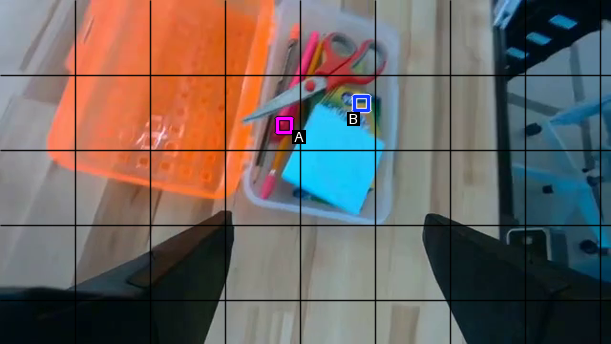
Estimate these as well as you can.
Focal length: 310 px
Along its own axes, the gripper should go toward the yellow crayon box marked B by 4.3 cm right and 1.7 cm up.
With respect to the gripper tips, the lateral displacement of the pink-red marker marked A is 3.4 cm left.
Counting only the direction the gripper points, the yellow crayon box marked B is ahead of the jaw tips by 22.1 cm.
